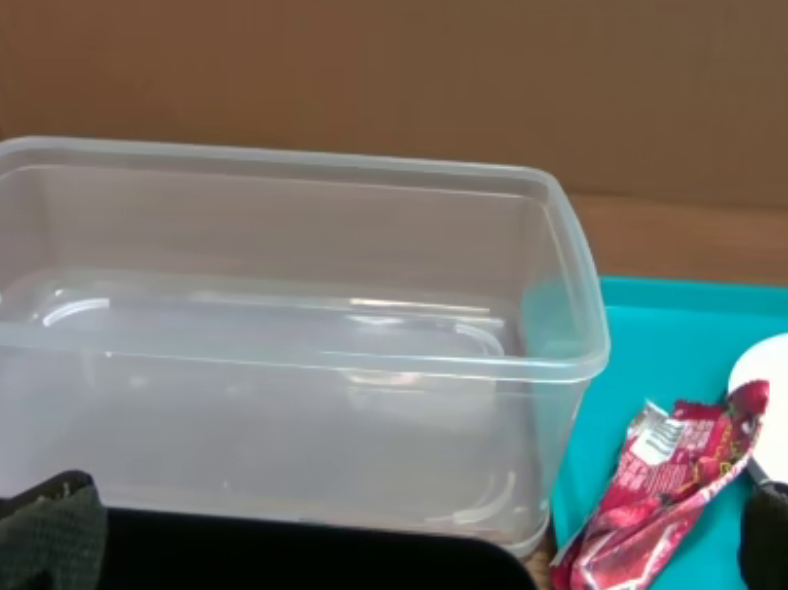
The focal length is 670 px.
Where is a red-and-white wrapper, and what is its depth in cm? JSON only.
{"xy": [686, 449], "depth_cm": 29.0}
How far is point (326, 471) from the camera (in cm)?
27.8
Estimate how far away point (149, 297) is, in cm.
42.2
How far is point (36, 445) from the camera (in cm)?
28.8
